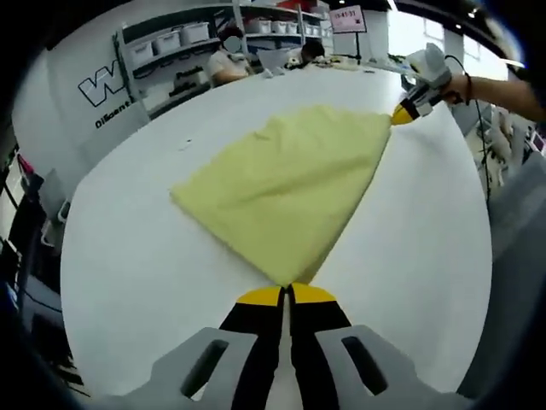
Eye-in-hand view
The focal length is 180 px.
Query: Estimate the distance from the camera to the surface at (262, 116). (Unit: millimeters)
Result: 388 millimetres
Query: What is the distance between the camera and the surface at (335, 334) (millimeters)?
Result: 56 millimetres
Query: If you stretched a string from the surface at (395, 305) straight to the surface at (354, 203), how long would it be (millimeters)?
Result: 112 millimetres
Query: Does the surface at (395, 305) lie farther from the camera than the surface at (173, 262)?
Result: No
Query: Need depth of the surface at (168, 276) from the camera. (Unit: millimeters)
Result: 156 millimetres
